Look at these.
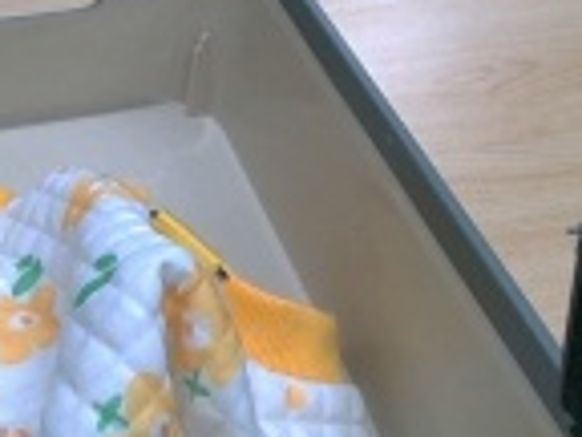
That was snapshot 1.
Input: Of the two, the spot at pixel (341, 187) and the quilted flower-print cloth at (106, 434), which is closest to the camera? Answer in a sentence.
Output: The quilted flower-print cloth at (106, 434) is nearer the lens.
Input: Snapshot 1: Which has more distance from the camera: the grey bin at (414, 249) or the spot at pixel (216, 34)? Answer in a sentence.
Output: The spot at pixel (216, 34) is deeper.
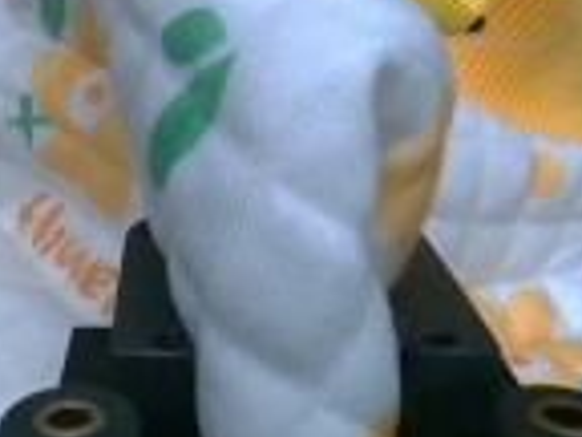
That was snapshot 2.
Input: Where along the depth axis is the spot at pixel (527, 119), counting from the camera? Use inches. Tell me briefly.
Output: Close to 4.8 inches.
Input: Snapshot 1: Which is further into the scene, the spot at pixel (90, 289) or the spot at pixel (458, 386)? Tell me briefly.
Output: the spot at pixel (458, 386)
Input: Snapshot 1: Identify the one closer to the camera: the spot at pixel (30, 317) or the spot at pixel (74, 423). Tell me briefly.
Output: Should be the spot at pixel (74, 423).
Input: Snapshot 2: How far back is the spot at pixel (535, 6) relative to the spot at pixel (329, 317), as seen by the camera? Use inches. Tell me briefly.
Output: About 1.9 inches further away.
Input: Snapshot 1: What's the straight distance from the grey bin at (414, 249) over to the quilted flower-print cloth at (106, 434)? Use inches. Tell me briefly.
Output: Approximately 4.6 inches.
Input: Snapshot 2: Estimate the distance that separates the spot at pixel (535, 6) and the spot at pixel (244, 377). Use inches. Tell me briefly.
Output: roughly 2.7 inches
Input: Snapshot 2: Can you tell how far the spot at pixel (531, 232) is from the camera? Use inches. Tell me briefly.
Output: 4.9 inches or so.
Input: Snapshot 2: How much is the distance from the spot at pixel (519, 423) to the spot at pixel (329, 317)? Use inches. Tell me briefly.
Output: approx 0.8 inches
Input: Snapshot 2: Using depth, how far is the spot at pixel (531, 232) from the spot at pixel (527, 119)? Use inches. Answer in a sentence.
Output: It comes to 0.6 inches.
